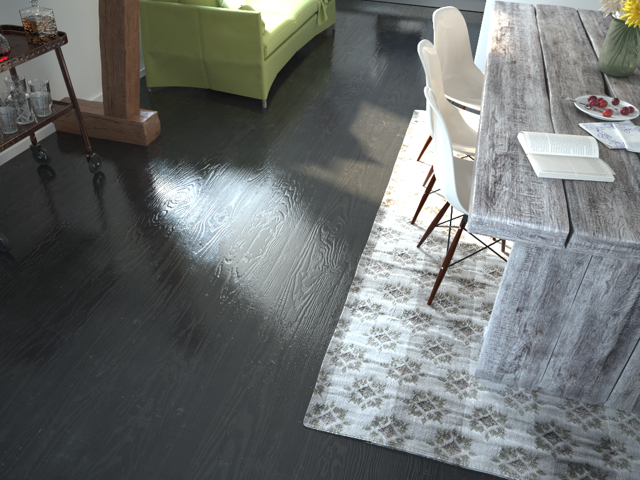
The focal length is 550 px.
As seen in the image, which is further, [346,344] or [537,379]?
[346,344]

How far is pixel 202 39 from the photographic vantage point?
3642mm

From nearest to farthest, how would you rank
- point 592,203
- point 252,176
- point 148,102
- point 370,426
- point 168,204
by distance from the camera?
point 592,203
point 370,426
point 168,204
point 252,176
point 148,102

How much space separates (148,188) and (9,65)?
0.85 meters

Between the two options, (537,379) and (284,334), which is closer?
(537,379)

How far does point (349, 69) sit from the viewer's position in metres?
4.49

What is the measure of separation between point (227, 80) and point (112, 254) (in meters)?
1.82

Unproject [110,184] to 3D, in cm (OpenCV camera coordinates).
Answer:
(-109, -29, 289)

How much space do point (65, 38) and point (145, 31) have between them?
128 cm

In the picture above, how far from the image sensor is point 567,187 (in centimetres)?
146

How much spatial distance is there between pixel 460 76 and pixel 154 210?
184cm

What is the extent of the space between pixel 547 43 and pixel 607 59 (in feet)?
1.40

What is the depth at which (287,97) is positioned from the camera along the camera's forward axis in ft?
13.0

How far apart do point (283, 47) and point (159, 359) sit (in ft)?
8.96

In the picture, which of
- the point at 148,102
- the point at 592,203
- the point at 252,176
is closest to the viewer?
the point at 592,203

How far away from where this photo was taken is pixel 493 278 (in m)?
2.38

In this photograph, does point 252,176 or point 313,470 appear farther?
point 252,176

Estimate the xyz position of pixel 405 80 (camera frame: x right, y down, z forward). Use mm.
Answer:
(669, -1238, 4315)

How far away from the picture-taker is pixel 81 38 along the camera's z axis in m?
3.45

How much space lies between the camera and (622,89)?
81.5 inches

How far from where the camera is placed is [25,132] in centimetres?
244

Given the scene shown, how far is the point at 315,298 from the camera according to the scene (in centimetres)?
223

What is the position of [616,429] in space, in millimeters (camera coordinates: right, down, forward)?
(950, 605, 1775)
